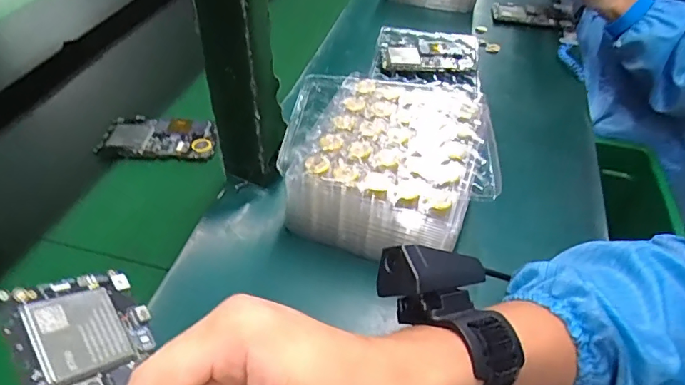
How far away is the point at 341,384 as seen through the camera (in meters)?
0.207

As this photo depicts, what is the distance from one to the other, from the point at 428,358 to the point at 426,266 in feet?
0.172

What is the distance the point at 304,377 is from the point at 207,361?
4.1 cm

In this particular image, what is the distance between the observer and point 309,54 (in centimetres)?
127.5

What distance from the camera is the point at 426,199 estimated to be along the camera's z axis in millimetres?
363

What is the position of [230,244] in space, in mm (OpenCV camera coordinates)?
(-97, 45, 412)

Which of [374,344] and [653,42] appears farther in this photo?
[653,42]

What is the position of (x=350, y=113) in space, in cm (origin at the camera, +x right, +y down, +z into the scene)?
(0.7, -7.2, 43.3)

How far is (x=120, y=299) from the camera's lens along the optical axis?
0.260m

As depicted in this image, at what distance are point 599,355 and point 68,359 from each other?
28.0cm

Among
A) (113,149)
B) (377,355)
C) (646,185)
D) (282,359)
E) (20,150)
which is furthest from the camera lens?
(646,185)

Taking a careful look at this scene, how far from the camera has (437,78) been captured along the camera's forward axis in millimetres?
607

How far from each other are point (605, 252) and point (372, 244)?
0.549 feet

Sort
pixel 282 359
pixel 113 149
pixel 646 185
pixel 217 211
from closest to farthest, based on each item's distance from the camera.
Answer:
pixel 282 359 → pixel 217 211 → pixel 113 149 → pixel 646 185

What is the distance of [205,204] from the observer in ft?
1.475

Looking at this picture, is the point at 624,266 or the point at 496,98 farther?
the point at 496,98

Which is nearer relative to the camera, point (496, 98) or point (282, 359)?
point (282, 359)

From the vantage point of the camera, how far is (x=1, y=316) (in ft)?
0.711

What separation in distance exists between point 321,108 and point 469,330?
0.248 meters

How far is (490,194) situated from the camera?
36.5 centimetres

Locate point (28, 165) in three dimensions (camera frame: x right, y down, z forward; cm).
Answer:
(-47.9, -4.2, 72.9)

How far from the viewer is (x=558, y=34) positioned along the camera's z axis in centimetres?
73.2

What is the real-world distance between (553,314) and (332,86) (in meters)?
0.278
